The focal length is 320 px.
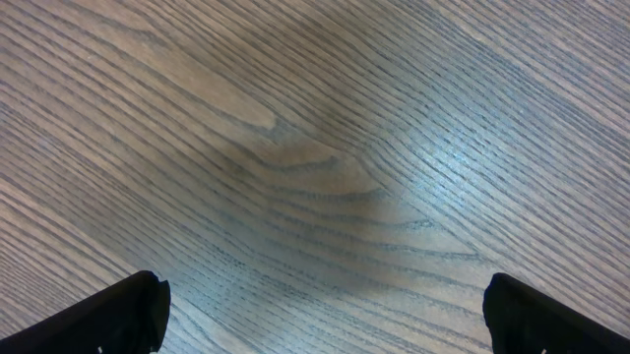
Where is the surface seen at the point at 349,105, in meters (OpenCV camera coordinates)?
(0.018, -0.039, 0.172)

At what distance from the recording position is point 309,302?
0.186 m

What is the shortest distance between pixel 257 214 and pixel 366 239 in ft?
0.207

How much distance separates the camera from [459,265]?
17.8 cm

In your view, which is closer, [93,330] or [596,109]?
[93,330]

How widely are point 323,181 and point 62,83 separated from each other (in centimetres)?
15.9

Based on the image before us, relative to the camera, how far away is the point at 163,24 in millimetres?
173

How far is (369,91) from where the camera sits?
0.170 metres

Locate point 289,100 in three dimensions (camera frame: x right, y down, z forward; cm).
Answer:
(-1.4, -4.2, 17.3)

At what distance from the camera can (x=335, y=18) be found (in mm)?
167

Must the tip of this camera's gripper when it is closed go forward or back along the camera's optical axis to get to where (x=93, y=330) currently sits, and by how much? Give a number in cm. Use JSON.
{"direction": "back", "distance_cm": 2.4}

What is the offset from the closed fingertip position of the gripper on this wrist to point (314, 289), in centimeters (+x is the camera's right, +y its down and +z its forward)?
(0.0, 3.1, 9.0)

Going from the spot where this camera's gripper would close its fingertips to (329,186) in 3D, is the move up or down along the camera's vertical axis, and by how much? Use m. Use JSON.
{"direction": "up", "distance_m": 0.029}

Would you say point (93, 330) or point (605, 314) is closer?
point (93, 330)

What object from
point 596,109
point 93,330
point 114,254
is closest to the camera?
point 93,330

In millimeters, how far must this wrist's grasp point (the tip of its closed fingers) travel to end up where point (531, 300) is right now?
56

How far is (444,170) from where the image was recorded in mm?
172

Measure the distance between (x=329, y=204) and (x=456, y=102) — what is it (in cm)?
8.6

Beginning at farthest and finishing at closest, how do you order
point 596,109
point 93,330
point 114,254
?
point 114,254, point 596,109, point 93,330

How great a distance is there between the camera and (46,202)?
7.45 inches

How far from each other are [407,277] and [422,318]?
2.6 cm

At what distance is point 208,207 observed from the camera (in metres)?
0.183

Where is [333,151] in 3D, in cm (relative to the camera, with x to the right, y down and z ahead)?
(0.9, -1.4, 17.5)

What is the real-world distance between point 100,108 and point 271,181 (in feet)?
0.348

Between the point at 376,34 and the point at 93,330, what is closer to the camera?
the point at 93,330

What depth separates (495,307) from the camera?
8.6cm

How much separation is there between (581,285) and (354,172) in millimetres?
140
